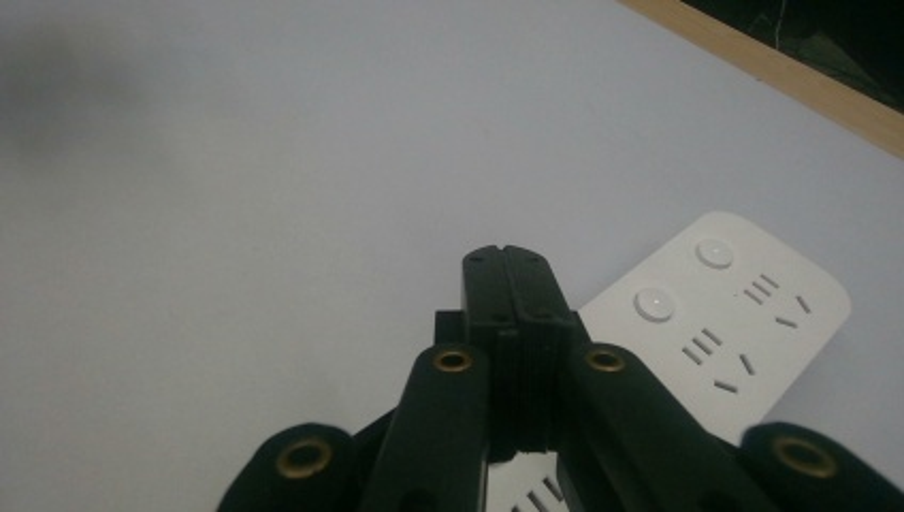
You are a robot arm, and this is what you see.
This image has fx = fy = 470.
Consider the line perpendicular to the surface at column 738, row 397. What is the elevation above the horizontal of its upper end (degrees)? 87
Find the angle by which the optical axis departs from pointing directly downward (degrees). 38
